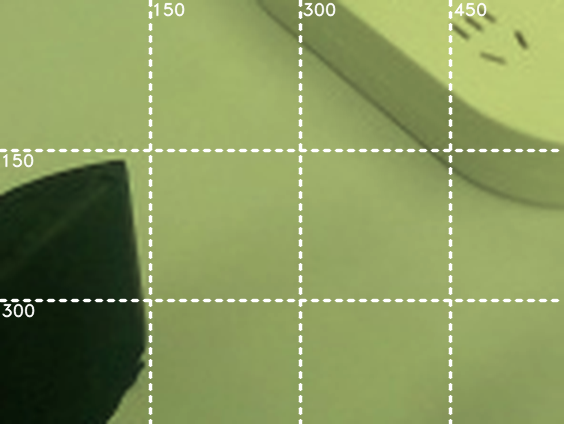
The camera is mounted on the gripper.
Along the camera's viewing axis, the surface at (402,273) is 23.6 centimetres out.
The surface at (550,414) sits 21.2 centimetres from the camera.
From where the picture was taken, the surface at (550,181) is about 23.5 centimetres away.
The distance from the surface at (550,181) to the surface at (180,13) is 13.9 centimetres.
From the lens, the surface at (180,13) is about 29.2 centimetres away.
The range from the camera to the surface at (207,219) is 24.6 centimetres.
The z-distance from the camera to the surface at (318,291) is 23.2 centimetres.
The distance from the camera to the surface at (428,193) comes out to 25.1 centimetres.
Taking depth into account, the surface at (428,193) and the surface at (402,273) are 2.9 centimetres apart.
